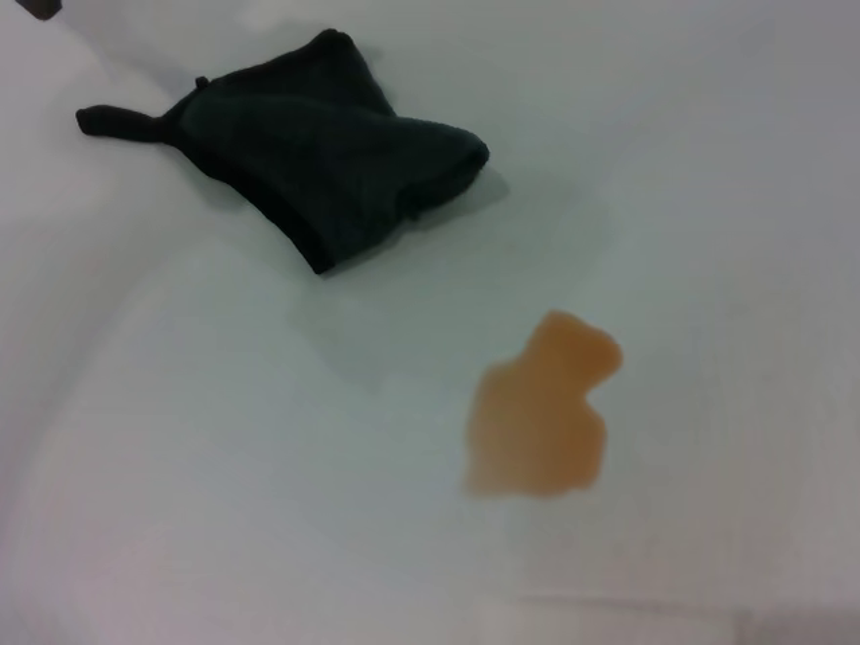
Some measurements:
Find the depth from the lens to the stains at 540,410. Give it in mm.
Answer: 287 mm.
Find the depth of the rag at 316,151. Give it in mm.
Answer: 321 mm.
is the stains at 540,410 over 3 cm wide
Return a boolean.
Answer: True
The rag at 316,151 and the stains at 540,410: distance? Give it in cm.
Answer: 13.4 cm.
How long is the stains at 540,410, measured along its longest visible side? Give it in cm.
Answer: 7.0 cm.
